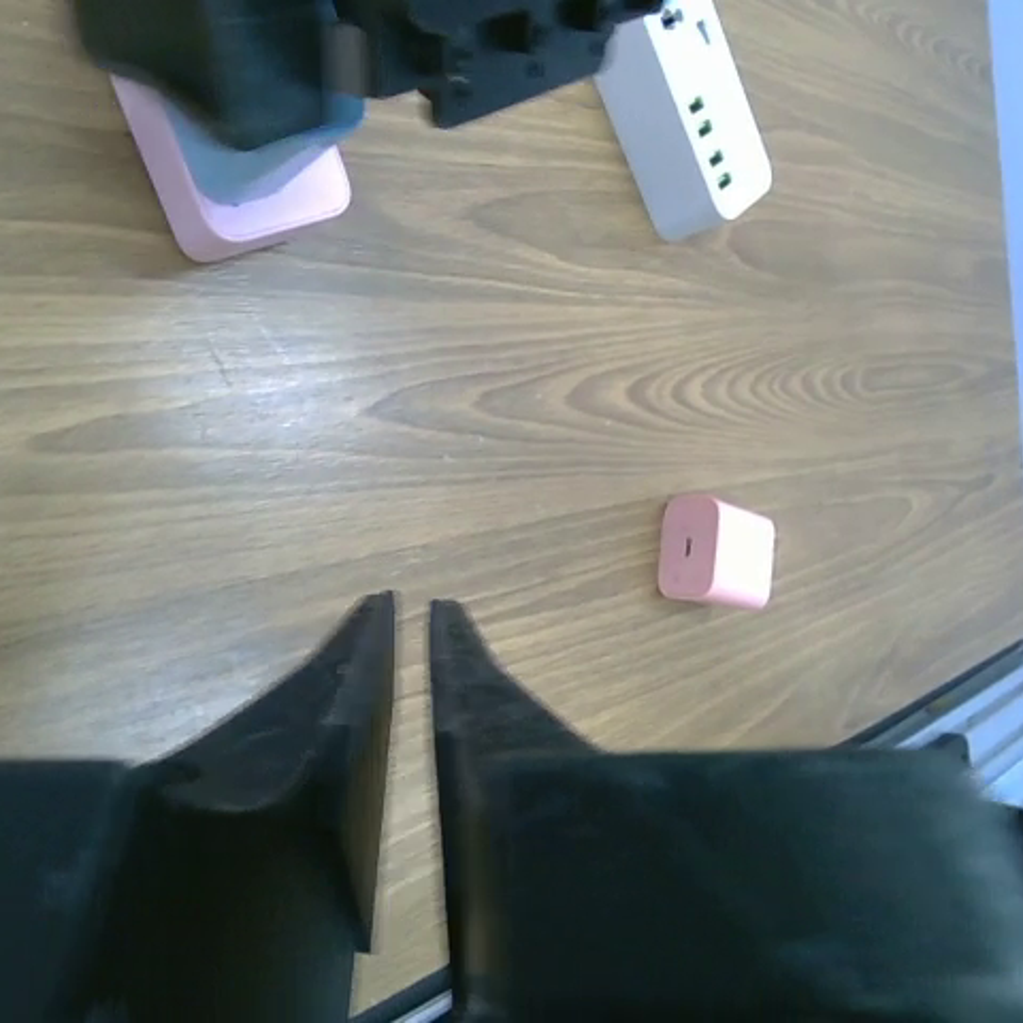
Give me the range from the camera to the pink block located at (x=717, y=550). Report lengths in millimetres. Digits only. 326
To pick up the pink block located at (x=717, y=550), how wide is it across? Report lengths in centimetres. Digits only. 4.8
